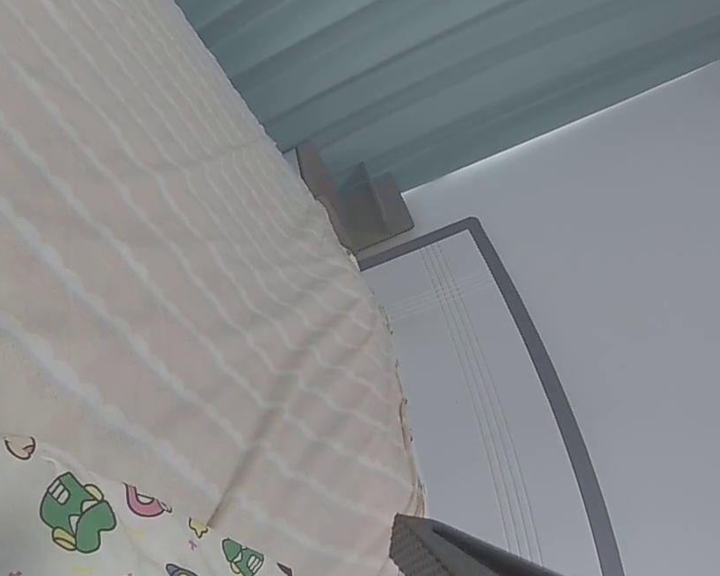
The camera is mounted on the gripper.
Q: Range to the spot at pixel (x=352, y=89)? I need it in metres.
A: About 1.540 metres
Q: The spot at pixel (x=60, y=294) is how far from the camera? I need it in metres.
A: About 0.289 metres
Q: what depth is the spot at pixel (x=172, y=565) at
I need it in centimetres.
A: About 26.0 centimetres
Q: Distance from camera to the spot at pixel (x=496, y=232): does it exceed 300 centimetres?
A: Nope
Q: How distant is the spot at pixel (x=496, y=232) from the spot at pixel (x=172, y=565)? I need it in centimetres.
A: About 144.3 centimetres
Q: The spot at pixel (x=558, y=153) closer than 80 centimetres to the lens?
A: Nope
